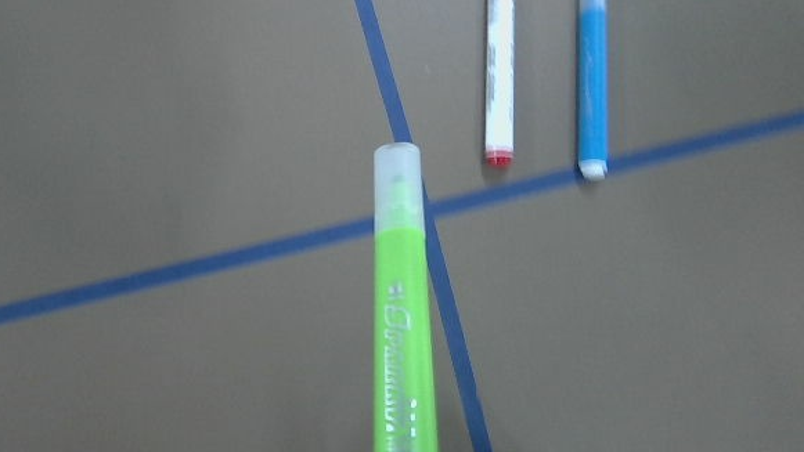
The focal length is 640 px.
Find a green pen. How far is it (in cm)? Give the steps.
Pixel: (406, 422)
Edges: (375, 335), (431, 335)
Size in pixels = 431 - 375 = 56 px
Actual size ~ 1.7 cm
Distance from the camera = focal length * actual size / size in pixels = 640 * 1.7 / 56 = 19.4 cm
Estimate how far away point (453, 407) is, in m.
0.364
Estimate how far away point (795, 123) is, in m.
0.389
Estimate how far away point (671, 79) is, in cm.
39.1
